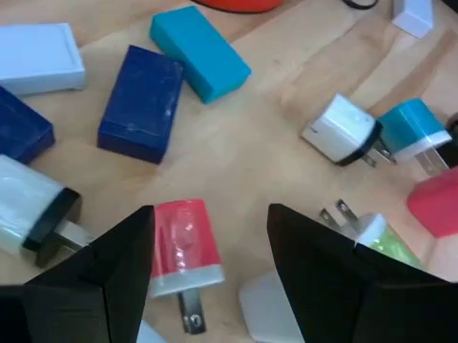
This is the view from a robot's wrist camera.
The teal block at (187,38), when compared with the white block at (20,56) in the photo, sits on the right.
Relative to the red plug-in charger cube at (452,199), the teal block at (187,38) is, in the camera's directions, 154 millimeters left, 97 millimeters up and 10 millimeters forward.
